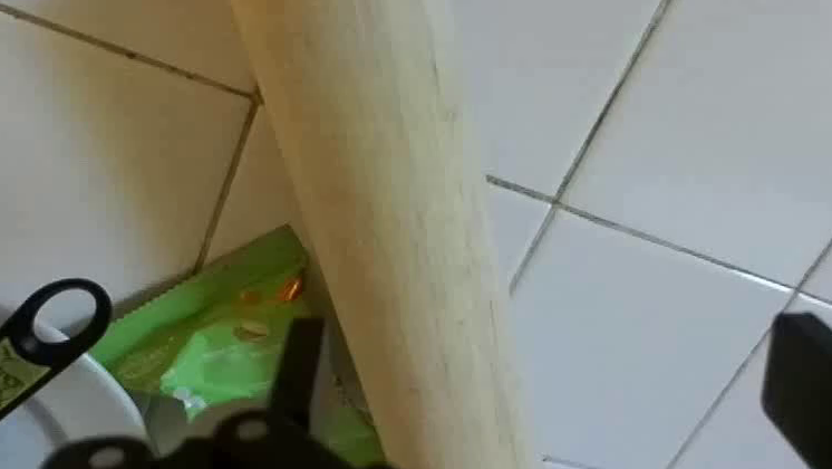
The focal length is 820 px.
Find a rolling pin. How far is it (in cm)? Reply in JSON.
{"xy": [344, 21], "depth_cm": 20.0}
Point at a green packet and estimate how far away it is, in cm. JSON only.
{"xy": [191, 351], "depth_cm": 28.7}
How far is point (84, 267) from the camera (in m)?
0.288
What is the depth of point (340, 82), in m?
0.207
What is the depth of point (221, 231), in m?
0.286
